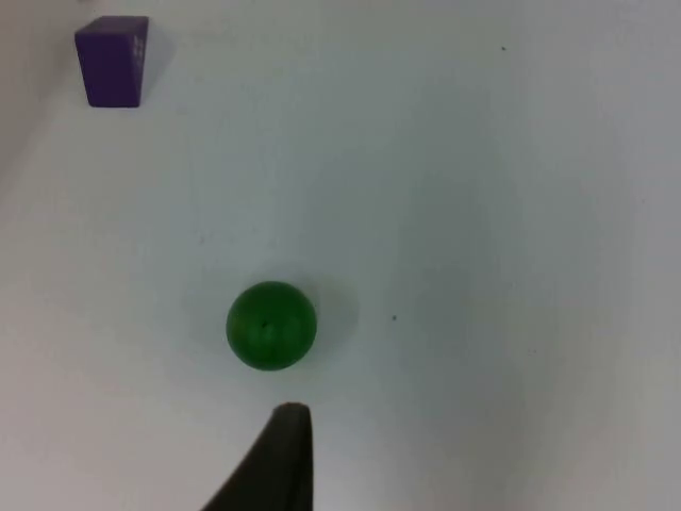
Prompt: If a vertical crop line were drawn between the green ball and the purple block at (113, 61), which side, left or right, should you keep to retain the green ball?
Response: Right

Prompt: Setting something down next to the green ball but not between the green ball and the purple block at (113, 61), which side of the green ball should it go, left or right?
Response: Right

